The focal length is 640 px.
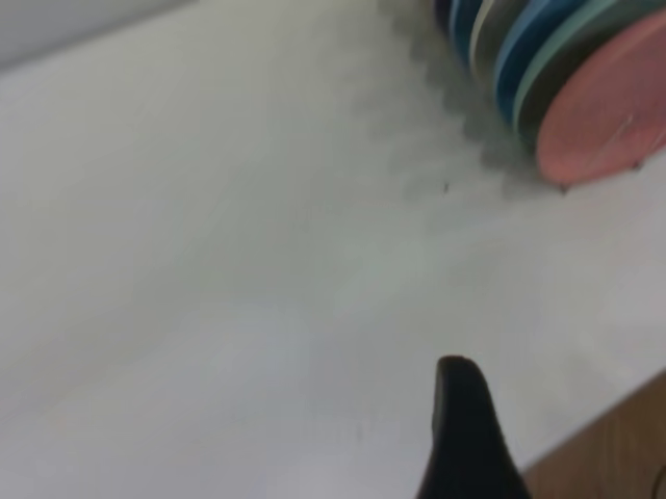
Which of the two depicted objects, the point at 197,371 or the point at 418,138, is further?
the point at 418,138

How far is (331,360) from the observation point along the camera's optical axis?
20.34 inches

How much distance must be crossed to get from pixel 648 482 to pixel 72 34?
65.2cm

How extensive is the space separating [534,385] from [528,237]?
13.8cm

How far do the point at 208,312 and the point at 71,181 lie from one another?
17.6 cm

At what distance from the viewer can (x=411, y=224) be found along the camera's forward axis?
579mm

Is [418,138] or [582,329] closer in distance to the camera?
[582,329]

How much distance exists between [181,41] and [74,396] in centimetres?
36.6

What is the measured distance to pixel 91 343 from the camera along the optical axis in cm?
50.4

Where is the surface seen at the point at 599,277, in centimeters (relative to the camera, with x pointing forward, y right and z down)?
(57.5, 23.3, 1.8)

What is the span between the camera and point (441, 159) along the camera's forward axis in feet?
2.014

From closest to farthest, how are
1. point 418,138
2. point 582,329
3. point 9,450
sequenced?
point 9,450 → point 582,329 → point 418,138

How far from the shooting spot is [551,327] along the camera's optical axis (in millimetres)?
549

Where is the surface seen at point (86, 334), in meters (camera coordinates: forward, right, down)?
(0.507, -0.200, 0.061)

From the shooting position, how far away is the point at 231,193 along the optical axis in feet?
1.888

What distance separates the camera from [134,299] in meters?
0.523

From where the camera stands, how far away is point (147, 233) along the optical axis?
55.0cm

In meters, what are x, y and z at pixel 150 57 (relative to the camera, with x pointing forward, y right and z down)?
(0.636, -0.188, -0.198)

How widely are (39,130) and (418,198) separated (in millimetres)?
352

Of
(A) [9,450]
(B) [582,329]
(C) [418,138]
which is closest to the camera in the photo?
(A) [9,450]

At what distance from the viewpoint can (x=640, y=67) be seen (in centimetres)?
46.8

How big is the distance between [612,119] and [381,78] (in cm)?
23.4

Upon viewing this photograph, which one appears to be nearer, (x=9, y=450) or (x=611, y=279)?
(x=9, y=450)
